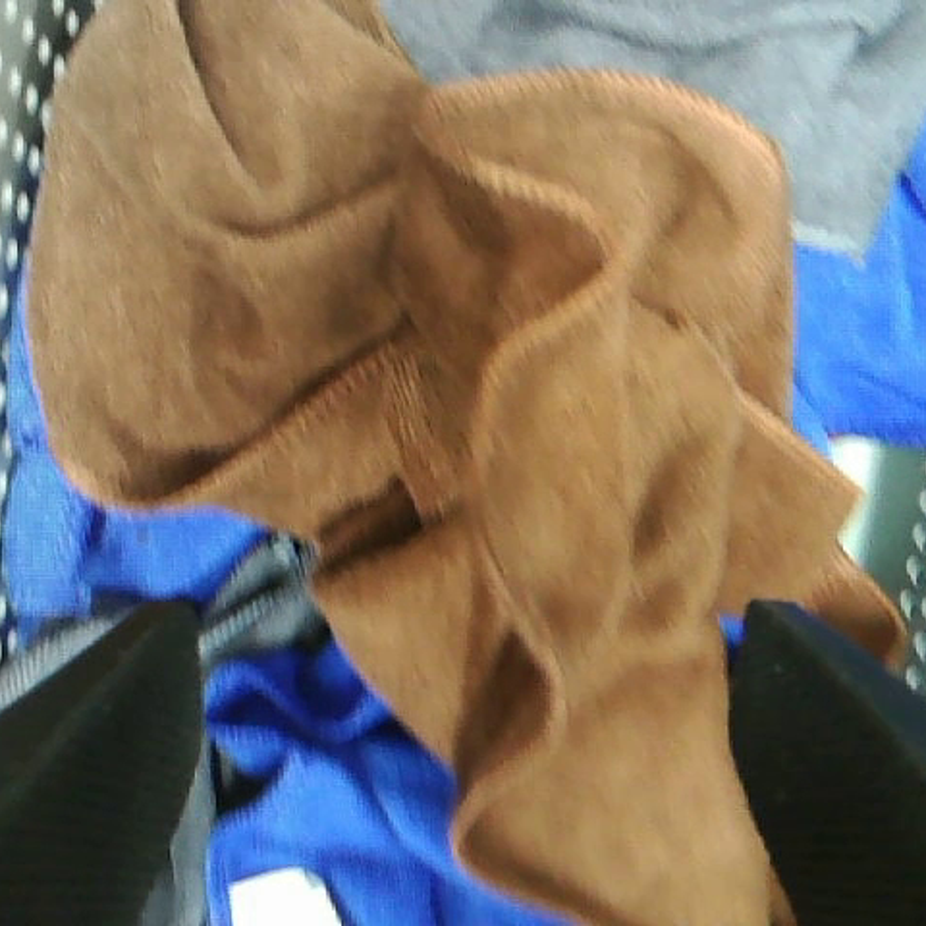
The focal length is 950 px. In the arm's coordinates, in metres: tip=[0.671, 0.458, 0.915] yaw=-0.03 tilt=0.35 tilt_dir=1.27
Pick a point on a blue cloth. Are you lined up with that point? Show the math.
Blue cloth: pixel (917, 311)
Spot straight below the gripper: (422, 555)
Error right in the picture ≈ 0.141 m
Error up in the picture ≈ 0.060 m
Picture right, in the arm's axes = (cos(yaw), sin(yaw)) = (cos(-0.03), sin(-0.03)) = (1.000, -0.030)
Picture up, in the arm's axes = (-sin(yaw), cos(yaw)) = (0.030, 1.000)
Move = error right × picture right + error up × picture up = 0.141 × (1.000, -0.030) + 0.060 × (0.030, 1.000) = (0.143, 0.056) m
Target = tip + move = (0.671, 0.458) + (0.143, 0.056) = (0.814, 0.514) m
Distance to move = √(0.143² + 0.056²) = 0.154 m
Lined up (within 0.02 m)? 0.154 ≥ 0.02, so no
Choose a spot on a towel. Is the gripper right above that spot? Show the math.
Towel: pixel (492, 427)
Spot straight below the gripper: (422, 555)
Error right in the picture ≈ 0.007 m
Error up in the picture ≈ 0.030 m
Picture right, in the arm's axes = (cos(yaw), sin(yaw)) = (cos(-0.03), sin(-0.03)) = (1.000, -0.030)
Picture up, in the arm's axes = (-sin(yaw), cos(yaw)) = (0.030, 1.000)
Move = error right × picture right + error up × picture up = 0.007 × (1.000, -0.030) + 0.030 × (0.030, 1.000) = (0.008, 0.030) m
Target = tip + move = (0.671, 0.458) + (0.008, 0.030) = (0.679, 0.488) m
Distance to move = √(0.008² + 0.030²) = 0.031 m
Lined up (within 0.02 m)? 0.031 ≥ 0.02, so no
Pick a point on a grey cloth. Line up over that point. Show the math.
Grey cloth: pixel (762, 80)
Spot straight below the gripper: (422, 555)
Error right in the picture ≈ 0.090 m
Error up in the picture ≈ 0.118 m
Picture right, in the arm's axes = (cos(yaw), sin(yaw)) = (cos(-0.03), sin(-0.03)) = (1.000, -0.030)
Picture up, in the arm's axes = (-sin(yaw), cos(yaw)) = (0.030, 1.000)
Move = error right × picture right + error up × picture up = 0.090 × (1.000, -0.030) + 0.118 × (0.030, 1.000) = (0.094, 0.115) m
Target = tip + move = (0.671, 0.458) + (0.094, 0.115) = (0.765, 0.573) m
Distance to move = √(0.094² + 0.115²) = 0.149 m
Lined up before moving (within 0.02 m)? 0.149 ≥ 0.02, so no
